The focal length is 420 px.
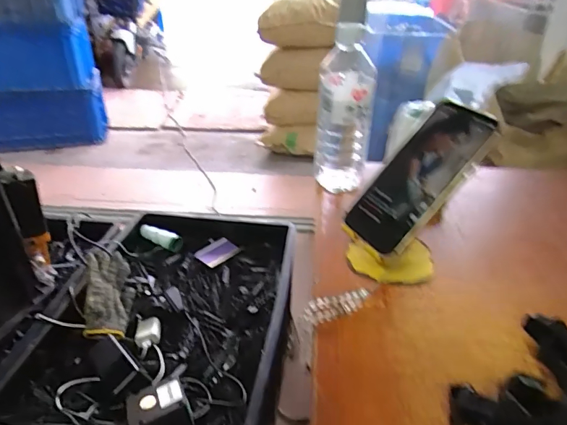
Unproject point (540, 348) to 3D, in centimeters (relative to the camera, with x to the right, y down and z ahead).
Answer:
(21.7, 11.5, 35.5)

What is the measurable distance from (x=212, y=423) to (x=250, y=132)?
1.951 metres

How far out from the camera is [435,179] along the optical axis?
1.334 feet

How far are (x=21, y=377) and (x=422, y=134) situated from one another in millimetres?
739

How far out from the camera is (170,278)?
94.3 centimetres

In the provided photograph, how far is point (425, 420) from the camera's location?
1.011 ft

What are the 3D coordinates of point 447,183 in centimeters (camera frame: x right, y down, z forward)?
(15.6, -2.8, 40.0)

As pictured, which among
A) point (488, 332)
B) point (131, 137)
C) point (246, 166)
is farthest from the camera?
point (131, 137)

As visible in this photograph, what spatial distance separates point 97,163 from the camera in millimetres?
2121

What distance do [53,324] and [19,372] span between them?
92 mm

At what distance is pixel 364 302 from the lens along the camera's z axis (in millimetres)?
405

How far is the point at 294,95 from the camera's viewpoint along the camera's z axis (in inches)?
80.13

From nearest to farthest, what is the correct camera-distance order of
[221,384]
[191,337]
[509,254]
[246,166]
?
[509,254], [221,384], [191,337], [246,166]

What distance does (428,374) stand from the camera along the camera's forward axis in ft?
1.139

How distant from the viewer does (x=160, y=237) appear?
1028 mm

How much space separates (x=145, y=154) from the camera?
2163 mm

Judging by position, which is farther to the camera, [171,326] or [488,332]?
[171,326]

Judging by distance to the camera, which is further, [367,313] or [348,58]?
[348,58]

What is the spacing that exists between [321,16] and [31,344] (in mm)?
1601

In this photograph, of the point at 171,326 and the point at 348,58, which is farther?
the point at 171,326

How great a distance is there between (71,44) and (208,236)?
63.90 inches

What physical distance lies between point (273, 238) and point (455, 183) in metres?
0.678

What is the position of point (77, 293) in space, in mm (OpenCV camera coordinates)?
(-409, 161, 832)
